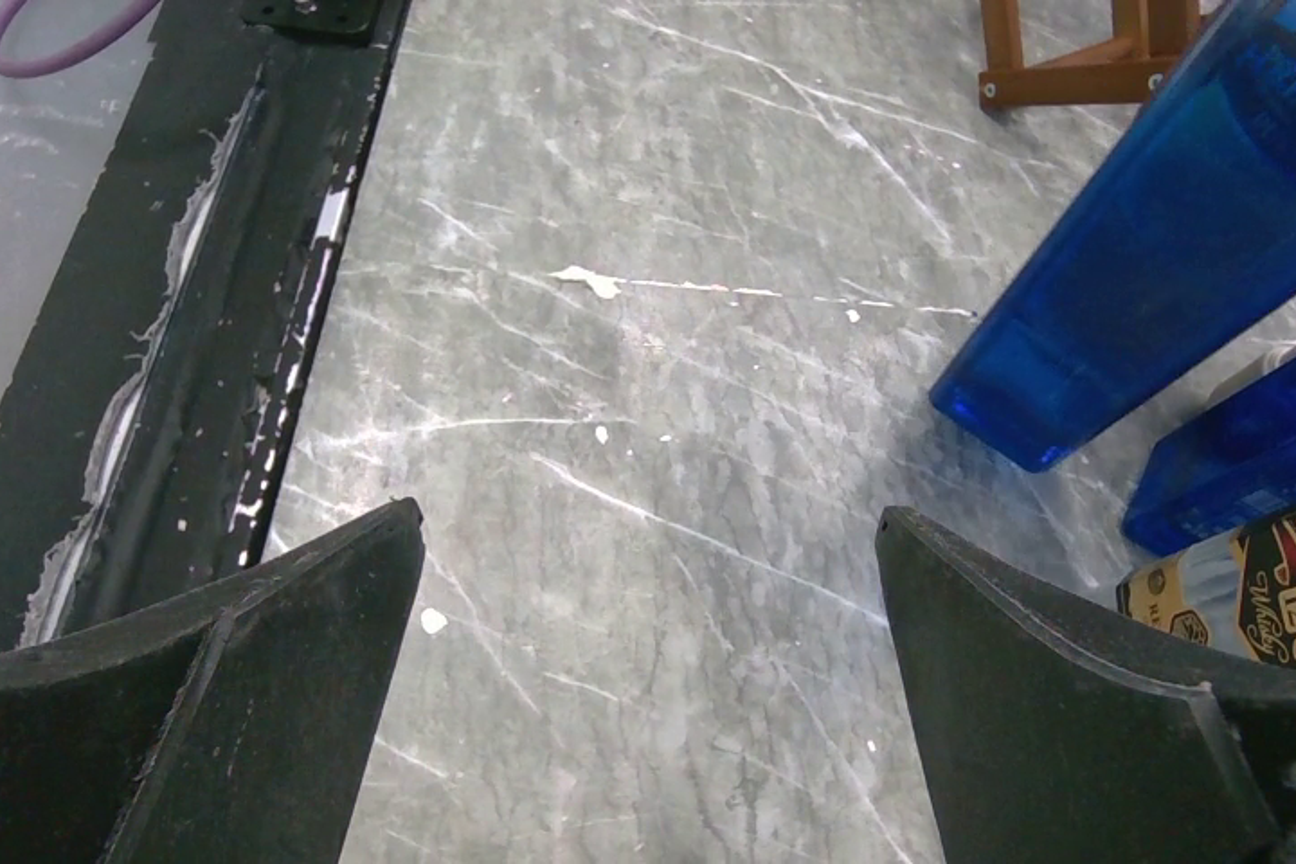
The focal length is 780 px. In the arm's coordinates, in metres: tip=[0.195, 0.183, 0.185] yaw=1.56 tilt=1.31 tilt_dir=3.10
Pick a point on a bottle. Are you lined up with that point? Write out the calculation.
Bottle: pixel (1257, 179)
Spot straight below the gripper: (614, 665)
Gap right in the picture ~ 0.161 m
Gap up in the picture ~ 0.102 m
Picture right, in the arm's axes = (cos(yaw), sin(yaw)) = (cos(1.56), sin(1.56)) = (0.011, 1.000)
Picture up, in the arm's axes = (-sin(yaw), cos(yaw)) = (-1.000, 0.011)
Move = gap right * picture right + gap up * picture up = 0.161 * (0.011, 1.000) + 0.102 * (-1.000, 0.011) = (-0.100, 0.162) m
New position = tip + move = (0.195, 0.183) + (-0.100, 0.162) = (0.095, 0.345) m
Distance to move = sqrt((-0.100)**2 + 0.162**2) = 0.190 m
Lined up (within 0.02 m)? 0.190 >= 0.02, so no
